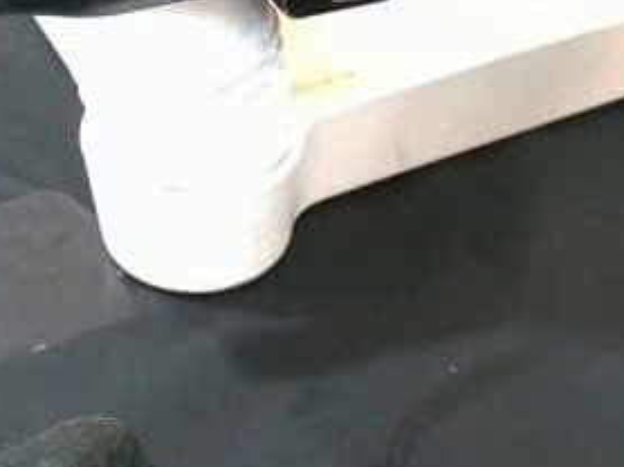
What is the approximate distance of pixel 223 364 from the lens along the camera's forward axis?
25.6 cm

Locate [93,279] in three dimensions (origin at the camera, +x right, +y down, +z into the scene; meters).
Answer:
(-0.064, 0.014, 0.274)

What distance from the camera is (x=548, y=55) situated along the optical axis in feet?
0.97

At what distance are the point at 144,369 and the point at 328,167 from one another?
83 mm

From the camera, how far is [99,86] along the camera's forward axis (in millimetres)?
235

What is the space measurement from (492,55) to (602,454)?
126 millimetres

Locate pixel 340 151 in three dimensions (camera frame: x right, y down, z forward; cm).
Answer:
(0.9, -2.4, 28.2)

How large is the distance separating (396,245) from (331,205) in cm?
2.6

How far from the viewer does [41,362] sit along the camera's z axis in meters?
0.25

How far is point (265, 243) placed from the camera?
268 millimetres

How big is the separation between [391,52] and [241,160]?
0.06 metres

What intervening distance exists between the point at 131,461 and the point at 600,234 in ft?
0.78

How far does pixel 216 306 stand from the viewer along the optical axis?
270 mm

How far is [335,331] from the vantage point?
0.27 metres

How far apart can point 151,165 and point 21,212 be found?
2.60 inches

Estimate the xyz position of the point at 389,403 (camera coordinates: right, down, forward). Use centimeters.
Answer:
(2.1, 4.8, 25.2)

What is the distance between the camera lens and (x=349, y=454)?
24.0cm

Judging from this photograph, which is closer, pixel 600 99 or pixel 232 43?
pixel 232 43

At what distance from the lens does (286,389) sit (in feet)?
0.83
